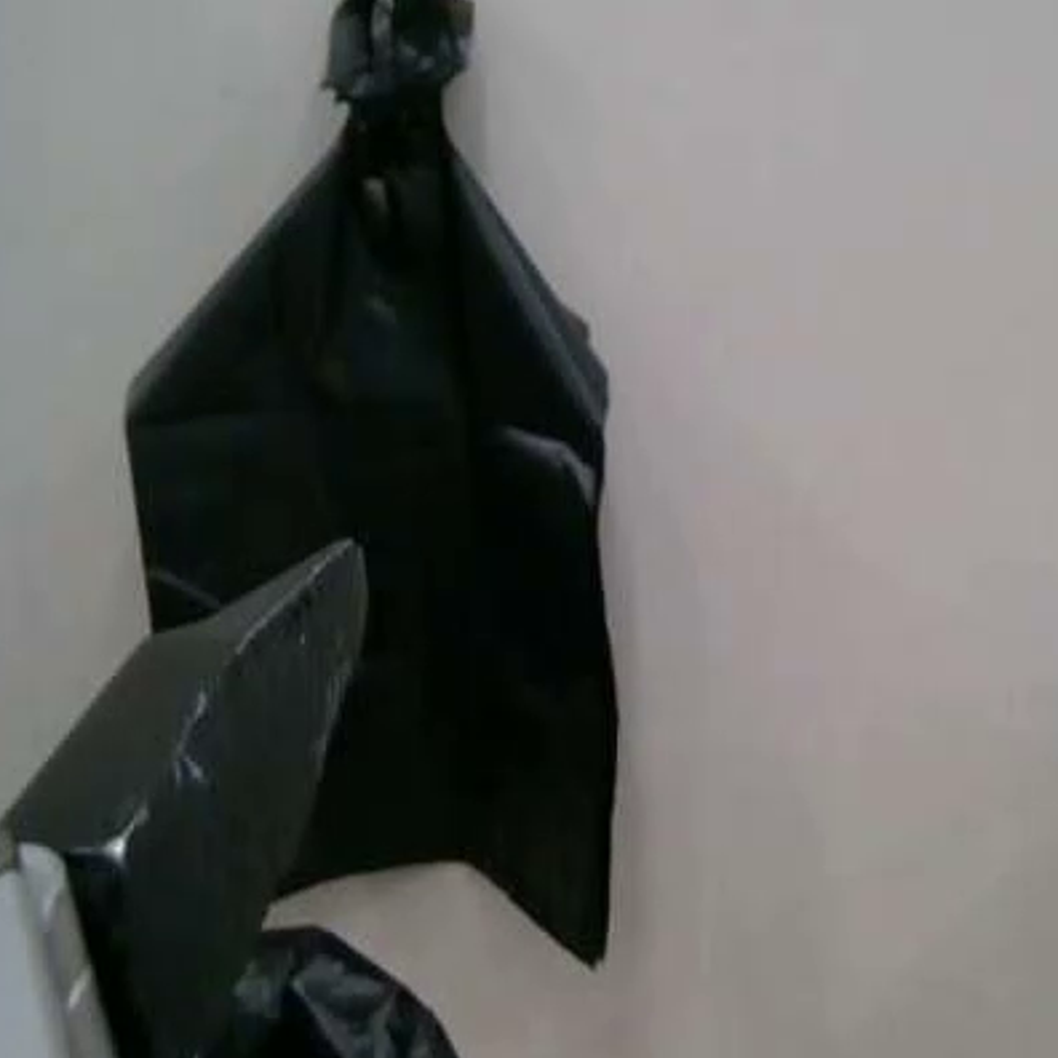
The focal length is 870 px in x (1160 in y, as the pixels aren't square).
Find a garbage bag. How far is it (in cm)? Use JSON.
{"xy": [383, 386], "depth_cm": 51.0}
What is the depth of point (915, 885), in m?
0.580
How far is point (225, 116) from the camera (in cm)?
49.7
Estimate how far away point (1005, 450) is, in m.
0.522
